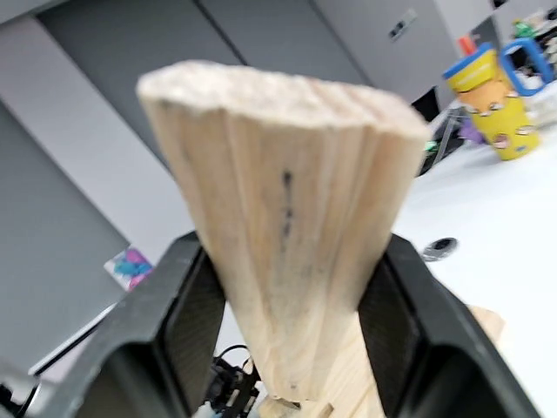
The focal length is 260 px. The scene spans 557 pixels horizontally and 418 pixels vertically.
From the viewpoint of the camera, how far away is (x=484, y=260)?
1.104ft

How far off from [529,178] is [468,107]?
16.9 cm

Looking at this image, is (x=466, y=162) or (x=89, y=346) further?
(x=466, y=162)

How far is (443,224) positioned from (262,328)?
47.9cm

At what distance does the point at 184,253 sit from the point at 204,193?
0.017 m

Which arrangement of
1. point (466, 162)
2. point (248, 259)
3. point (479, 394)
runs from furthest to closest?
point (466, 162) > point (248, 259) > point (479, 394)

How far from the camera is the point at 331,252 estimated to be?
0.065 metres

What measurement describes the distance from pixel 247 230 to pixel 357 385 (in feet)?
0.929

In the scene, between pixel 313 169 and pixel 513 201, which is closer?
pixel 313 169

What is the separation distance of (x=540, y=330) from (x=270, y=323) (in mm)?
270

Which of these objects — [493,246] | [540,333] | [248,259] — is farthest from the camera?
[493,246]

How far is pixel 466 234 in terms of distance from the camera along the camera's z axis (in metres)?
0.404

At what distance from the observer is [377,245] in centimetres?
6.5

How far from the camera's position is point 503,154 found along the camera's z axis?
1.633 feet

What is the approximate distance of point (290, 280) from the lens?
0.229ft

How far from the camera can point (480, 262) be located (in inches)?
13.26

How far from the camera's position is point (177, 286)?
60mm

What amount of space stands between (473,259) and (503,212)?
0.102 meters

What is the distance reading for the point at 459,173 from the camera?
600 mm

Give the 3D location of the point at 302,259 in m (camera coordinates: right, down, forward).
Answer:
(0.005, 0.009, 0.065)

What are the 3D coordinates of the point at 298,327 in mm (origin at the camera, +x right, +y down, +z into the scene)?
(5, 35, 86)

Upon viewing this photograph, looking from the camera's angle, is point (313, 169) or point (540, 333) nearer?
point (313, 169)

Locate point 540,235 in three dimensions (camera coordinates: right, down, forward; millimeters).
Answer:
(306, 16, 310)
